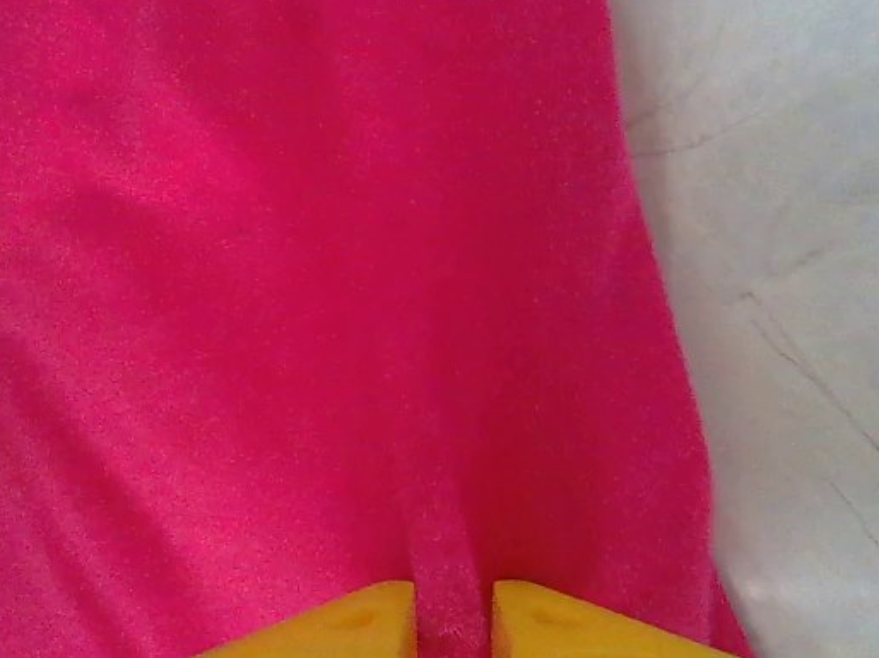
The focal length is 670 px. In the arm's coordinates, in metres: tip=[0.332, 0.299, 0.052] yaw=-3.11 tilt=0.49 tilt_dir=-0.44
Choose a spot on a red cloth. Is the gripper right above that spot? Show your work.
Red cloth: at (313, 293)
Where the gripper would land: (485, 573)
Offset right in the image ≈ -0.034 m
Offset up in the image ≈ 0.041 m
Image right, in the arm's axes = (cos(yaw), sin(yaw)) = (cos(-3.11), sin(-3.11)) = (-1.000, -0.032)
Image up, in the arm's axes = (-sin(yaw), cos(yaw)) = (0.032, -1.000)
Move = offset right × image right + offset up × image up = -0.034 × (-1.000, -0.032) + 0.041 × (0.032, -1.000) = (0.035, -0.040) m
New position = tip + move = (0.332, 0.299) + (0.035, -0.040) = (0.367, 0.259) m
Length of the move = √(0.035² + (-0.040)²) = 0.053 m
Lined up (within 0.02 m)? 0.053 ≥ 0.02, so no
